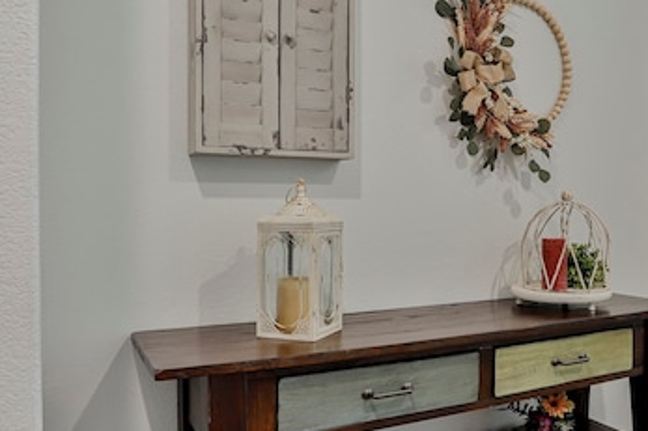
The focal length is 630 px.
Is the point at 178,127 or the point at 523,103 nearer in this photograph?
the point at 178,127

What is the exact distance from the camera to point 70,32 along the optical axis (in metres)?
1.48

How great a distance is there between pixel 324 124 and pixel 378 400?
0.69 metres

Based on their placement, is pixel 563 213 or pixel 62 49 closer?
pixel 62 49

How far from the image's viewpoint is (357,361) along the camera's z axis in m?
1.33

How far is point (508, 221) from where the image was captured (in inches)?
78.1

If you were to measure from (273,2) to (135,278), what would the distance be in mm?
734

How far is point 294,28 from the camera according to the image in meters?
1.57

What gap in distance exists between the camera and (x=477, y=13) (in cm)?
182

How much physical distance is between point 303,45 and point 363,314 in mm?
721

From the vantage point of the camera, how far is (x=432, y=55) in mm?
1847

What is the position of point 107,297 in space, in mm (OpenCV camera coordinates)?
(-486, 187, 1512)

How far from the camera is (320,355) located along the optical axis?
4.11 feet

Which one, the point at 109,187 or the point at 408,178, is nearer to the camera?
the point at 109,187

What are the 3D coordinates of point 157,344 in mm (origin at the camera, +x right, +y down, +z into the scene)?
(-348, 275, 1404)

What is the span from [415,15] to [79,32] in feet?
2.93

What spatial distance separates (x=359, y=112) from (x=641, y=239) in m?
1.25

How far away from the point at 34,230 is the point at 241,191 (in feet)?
2.49

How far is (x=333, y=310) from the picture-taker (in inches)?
56.7

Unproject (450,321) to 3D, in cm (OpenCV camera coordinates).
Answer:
(33, 27, 158)

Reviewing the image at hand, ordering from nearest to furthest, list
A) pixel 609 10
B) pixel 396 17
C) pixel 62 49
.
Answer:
1. pixel 62 49
2. pixel 396 17
3. pixel 609 10

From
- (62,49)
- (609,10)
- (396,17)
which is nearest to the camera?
(62,49)

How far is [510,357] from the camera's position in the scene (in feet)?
4.95
